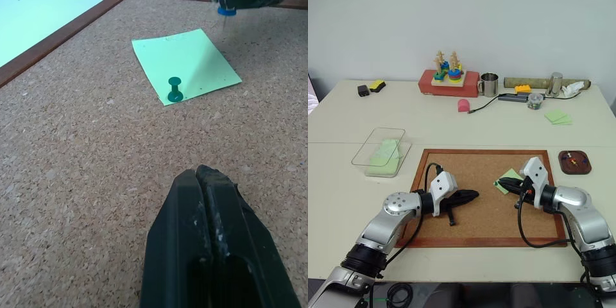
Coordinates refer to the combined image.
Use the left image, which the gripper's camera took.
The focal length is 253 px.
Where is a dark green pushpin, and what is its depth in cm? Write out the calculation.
Pixel: (174, 90)
Opposite edges: (175, 77), (175, 102)
Span in pixels = 102 - 77 = 25 px
Physical span ≈ 1.4 cm
Distance = focal length · physical span / span in pixels = 253 · 1.4 / 25 = 14.2 cm
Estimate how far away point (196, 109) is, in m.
0.14
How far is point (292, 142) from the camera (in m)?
0.12
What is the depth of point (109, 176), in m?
0.11
